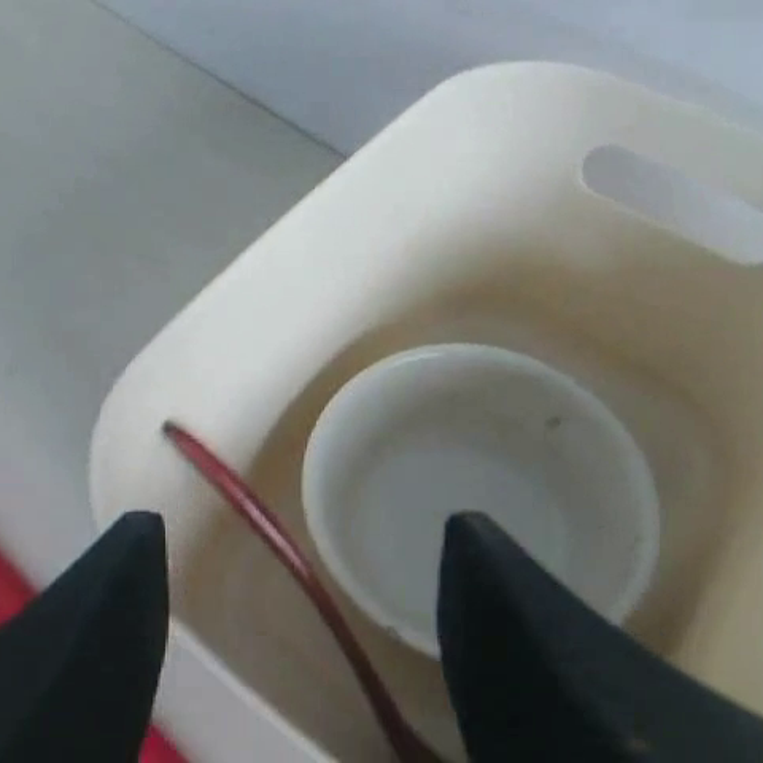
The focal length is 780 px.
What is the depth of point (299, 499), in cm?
33.6
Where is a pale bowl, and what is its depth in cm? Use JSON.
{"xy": [477, 487], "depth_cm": 34.0}
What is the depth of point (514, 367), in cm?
33.2
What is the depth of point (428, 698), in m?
0.295
